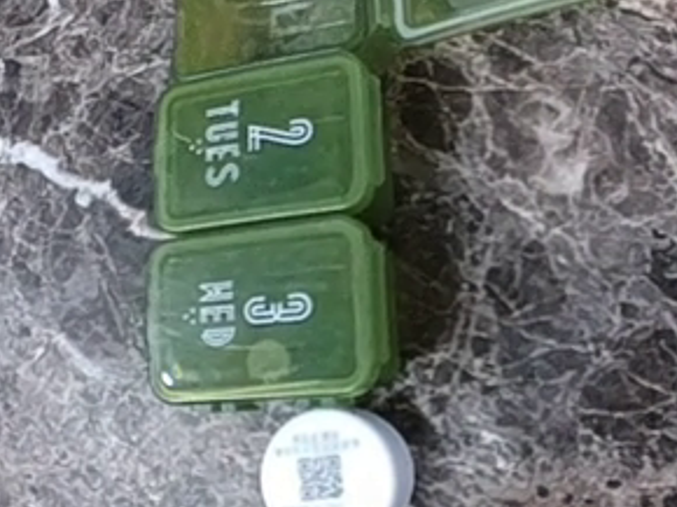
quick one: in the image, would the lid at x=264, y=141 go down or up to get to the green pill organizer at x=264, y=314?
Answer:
Down.
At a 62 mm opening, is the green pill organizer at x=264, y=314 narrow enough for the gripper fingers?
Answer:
Yep.
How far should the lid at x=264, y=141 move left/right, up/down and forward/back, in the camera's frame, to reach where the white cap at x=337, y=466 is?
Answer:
12 mm right, then 55 mm down, then 6 mm forward.
